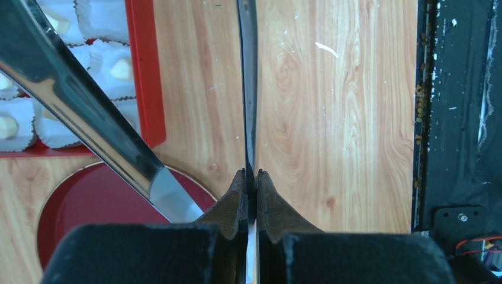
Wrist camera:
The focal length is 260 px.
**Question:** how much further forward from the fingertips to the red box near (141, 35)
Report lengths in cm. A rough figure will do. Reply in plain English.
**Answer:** Only counting the approach direction, the red box near (141, 35) is forward of the fingertip plane by 19 cm.

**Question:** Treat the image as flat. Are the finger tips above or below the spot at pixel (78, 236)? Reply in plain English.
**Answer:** The finger tips appear above the spot at pixel (78, 236) in the image.

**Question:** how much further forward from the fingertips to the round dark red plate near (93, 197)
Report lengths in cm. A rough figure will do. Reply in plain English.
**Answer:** Only counting the approach direction, the round dark red plate near (93, 197) is forward of the fingertip plane by 9 cm.

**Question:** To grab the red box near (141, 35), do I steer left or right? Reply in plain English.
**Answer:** To grasp the red box near (141, 35), the jaws have to slide left.

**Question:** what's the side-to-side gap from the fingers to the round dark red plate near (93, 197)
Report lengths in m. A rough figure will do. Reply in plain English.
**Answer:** For the fingers to line up with the round dark red plate near (93, 197), the hand should shift 0.24 m left.

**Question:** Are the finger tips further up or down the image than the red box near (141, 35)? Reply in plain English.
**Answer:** The finger tips are further down in the image.

